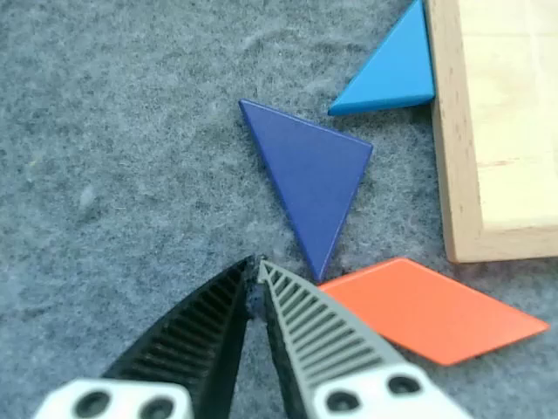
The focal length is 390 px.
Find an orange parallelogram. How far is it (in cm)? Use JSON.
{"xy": [445, 320], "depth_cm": 11.9}
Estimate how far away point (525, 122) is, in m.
0.13
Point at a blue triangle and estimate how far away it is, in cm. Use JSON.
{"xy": [396, 78], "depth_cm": 12.7}
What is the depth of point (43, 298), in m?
0.14
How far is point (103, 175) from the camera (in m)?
0.14
